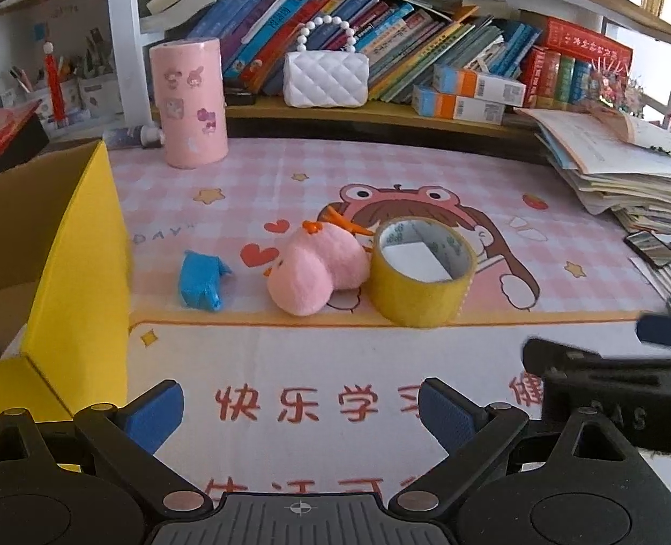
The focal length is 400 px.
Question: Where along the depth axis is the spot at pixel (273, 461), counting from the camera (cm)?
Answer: 20.4

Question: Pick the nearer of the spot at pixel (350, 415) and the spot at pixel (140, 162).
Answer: spot at pixel (350, 415)

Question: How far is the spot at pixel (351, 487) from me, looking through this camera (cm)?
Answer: 19.6

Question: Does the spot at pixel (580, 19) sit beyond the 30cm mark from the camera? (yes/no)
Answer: Yes.

